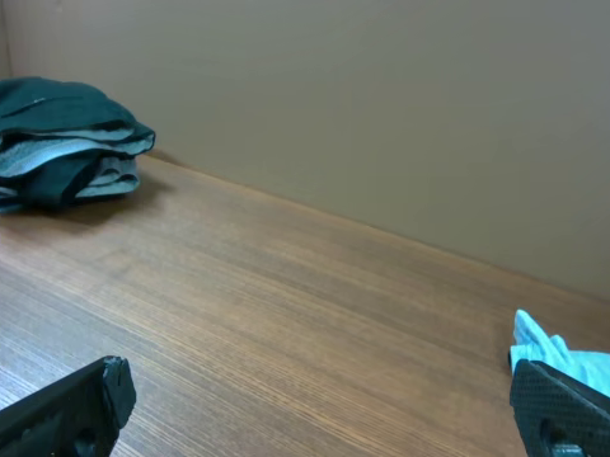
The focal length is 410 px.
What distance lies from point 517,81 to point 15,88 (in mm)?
676

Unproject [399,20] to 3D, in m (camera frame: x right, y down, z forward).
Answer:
(0.123, -0.269, 0.525)

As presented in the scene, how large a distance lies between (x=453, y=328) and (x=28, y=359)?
15.30 inches

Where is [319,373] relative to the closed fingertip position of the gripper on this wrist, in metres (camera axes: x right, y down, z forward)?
(0.009, 0.090, 0.258)

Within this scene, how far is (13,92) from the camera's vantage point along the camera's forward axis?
0.587m

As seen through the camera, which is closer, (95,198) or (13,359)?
(13,359)

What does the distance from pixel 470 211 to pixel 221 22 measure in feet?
1.546

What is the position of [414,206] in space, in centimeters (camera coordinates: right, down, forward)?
(16.4, -3.3, 60.6)

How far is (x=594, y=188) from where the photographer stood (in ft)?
1.620

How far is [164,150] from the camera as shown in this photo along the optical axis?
0.784m

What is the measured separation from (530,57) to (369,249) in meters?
0.310

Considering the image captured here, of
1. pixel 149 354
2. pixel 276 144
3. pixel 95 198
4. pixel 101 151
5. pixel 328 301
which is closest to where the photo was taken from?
pixel 149 354

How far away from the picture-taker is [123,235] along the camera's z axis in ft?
1.705

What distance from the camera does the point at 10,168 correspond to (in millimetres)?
486

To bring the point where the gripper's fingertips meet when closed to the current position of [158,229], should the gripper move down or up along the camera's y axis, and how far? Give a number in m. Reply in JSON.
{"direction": "up", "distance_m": 0.034}

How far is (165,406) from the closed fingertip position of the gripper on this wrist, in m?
0.253

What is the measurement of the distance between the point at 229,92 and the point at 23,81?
293 mm

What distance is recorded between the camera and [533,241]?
54.9cm

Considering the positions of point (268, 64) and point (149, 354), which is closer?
point (149, 354)

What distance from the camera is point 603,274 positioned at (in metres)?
0.524

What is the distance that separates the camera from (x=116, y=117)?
1.879 feet

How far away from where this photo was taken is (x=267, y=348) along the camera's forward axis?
372 mm

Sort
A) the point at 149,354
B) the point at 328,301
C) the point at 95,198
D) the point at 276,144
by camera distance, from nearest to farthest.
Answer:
the point at 149,354 → the point at 328,301 → the point at 95,198 → the point at 276,144

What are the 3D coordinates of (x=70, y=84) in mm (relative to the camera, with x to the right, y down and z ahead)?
(-351, -217, 629)

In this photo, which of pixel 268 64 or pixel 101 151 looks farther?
pixel 268 64

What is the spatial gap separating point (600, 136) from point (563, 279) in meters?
0.196

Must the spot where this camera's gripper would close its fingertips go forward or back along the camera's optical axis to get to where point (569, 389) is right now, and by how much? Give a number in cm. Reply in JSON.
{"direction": "back", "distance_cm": 2.1}
